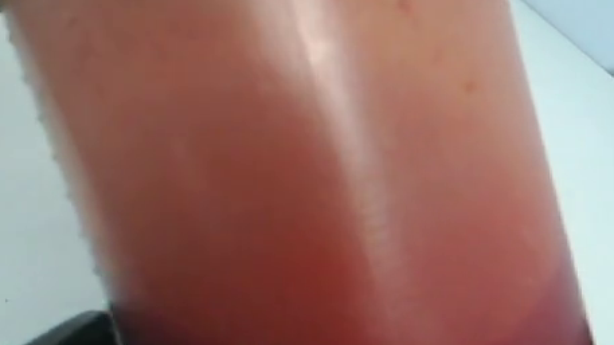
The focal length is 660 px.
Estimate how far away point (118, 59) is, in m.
0.075
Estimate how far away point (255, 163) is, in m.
0.072
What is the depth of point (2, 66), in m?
0.441
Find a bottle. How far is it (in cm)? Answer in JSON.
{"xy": [296, 138], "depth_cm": 7.2}
